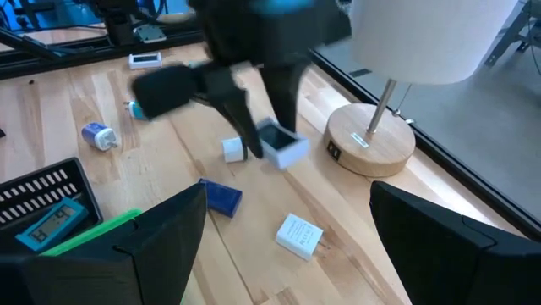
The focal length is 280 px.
Range to the white cylinder at pixel column 421, row 41? [cm] Answer: It's about 26.3 cm away.
Teleop here, how wide is the white block at pixel column 299, row 234 so I can set the jaws? [cm] Answer: The white block at pixel column 299, row 234: about 4.5 cm.
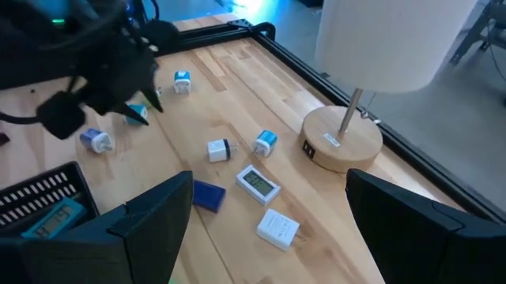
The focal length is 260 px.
Range to the white block at pixel column 277, row 229? [cm] Answer: It's about 33.3 cm away.
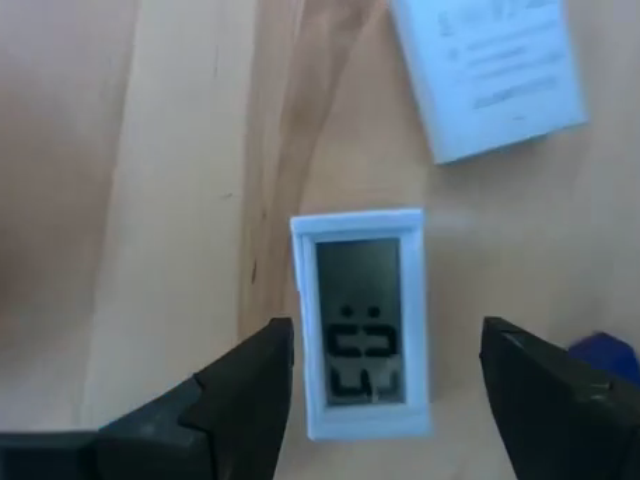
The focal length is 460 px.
Range to the white-framed block at pixel column 359, row 253? [cm] Answer: It's about 11.8 cm away.
